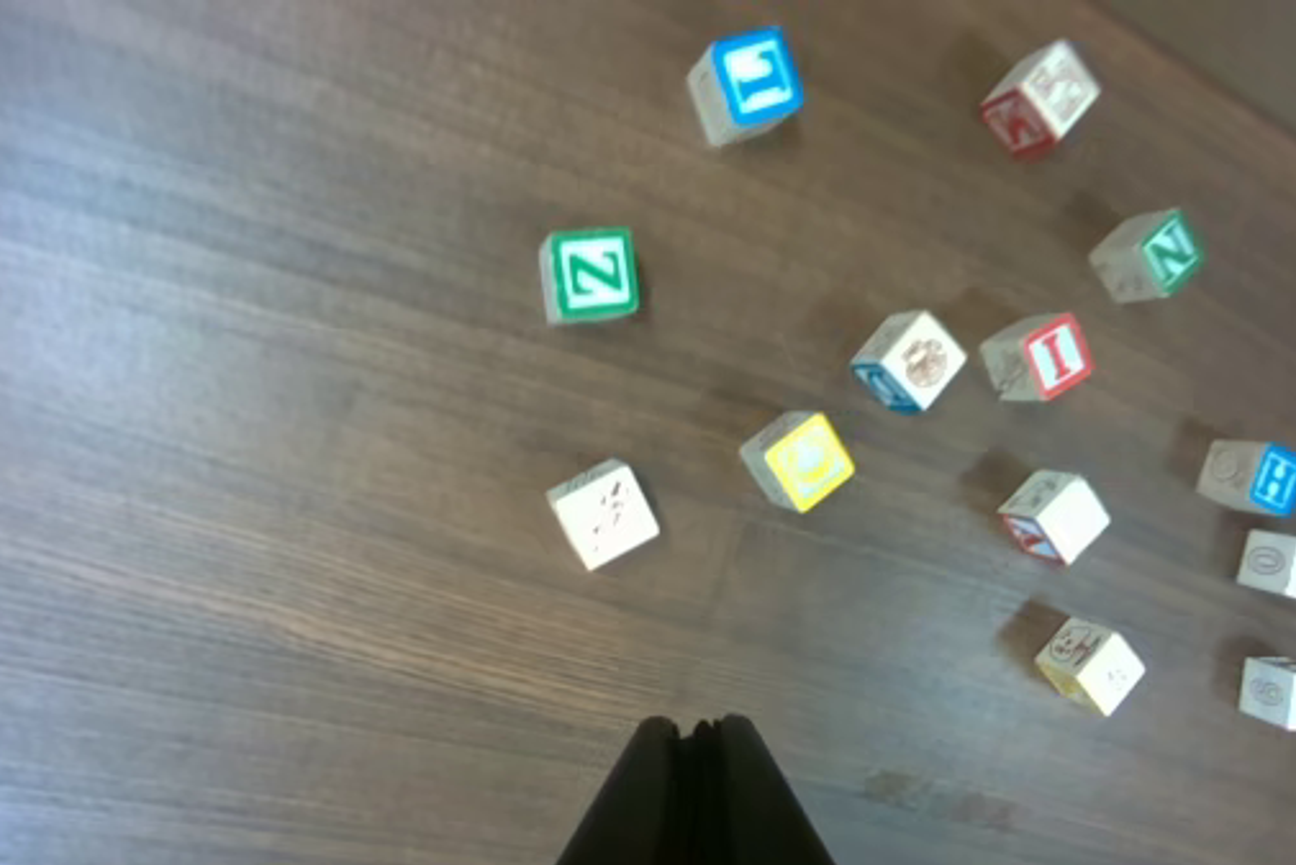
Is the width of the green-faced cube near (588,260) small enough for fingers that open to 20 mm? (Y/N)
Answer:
N
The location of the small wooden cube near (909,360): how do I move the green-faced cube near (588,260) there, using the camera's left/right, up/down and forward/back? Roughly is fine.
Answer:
Right: 125 mm; down: 31 mm; forward: 42 mm
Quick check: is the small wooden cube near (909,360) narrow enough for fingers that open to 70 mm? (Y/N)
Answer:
Y
